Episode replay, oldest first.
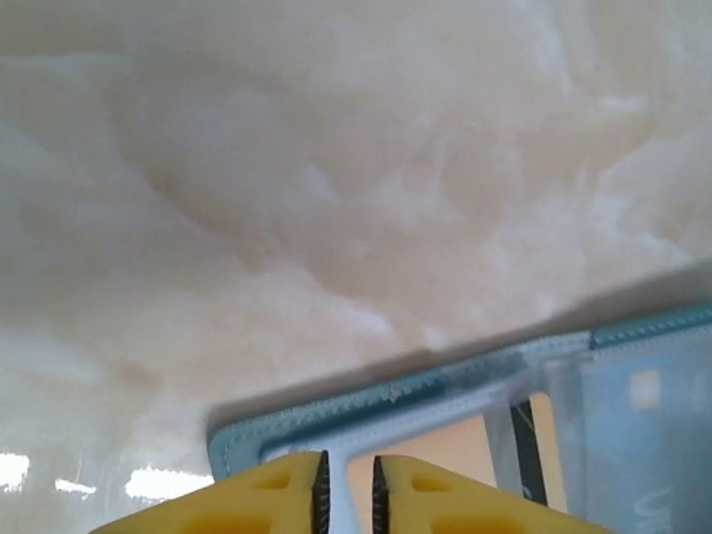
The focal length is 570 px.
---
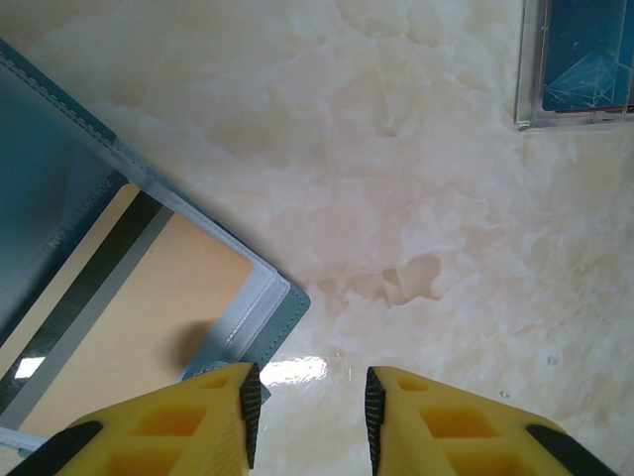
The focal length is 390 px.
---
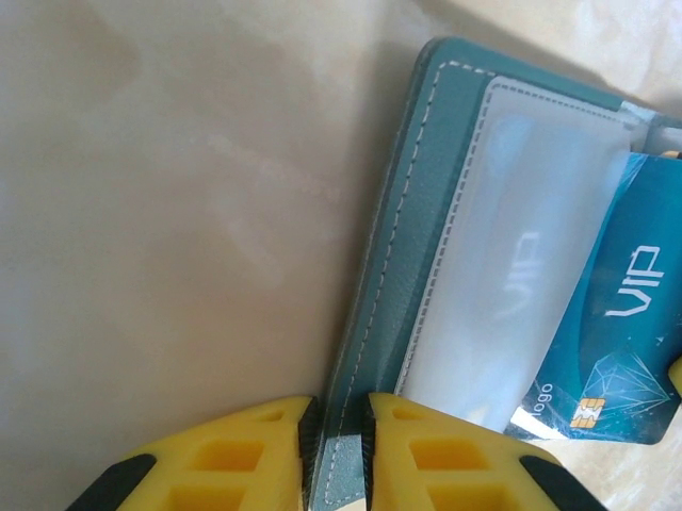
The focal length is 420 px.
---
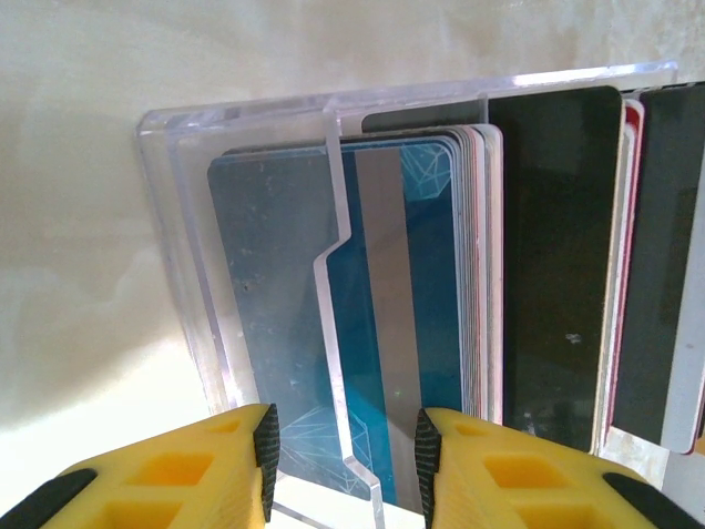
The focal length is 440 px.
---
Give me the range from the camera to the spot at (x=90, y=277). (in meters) 0.090m
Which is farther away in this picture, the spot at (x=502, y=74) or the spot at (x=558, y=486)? the spot at (x=502, y=74)
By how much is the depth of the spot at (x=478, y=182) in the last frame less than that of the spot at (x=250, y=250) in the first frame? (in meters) 0.051m
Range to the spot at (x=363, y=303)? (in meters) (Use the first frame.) 0.137m
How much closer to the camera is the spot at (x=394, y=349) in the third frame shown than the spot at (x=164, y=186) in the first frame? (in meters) 0.030m
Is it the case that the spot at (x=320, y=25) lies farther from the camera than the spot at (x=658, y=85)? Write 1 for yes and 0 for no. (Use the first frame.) 0
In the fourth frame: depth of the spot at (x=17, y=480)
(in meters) 0.088m
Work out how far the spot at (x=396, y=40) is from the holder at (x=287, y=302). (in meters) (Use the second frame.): 0.126m
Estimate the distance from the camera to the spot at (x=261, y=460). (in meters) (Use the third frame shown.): 0.062m
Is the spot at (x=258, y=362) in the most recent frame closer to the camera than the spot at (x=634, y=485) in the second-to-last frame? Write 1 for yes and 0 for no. 1
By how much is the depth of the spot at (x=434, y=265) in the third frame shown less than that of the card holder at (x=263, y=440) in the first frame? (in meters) 0.047m
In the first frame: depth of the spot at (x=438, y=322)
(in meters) 0.143m
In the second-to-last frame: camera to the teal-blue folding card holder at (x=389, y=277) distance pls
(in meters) 0.081m
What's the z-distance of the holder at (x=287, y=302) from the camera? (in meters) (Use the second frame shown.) 0.165m
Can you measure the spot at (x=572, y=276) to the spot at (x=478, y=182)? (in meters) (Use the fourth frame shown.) 0.032m
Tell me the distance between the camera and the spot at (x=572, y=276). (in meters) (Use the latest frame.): 0.090m
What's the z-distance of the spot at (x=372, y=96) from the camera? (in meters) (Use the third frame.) 0.070m
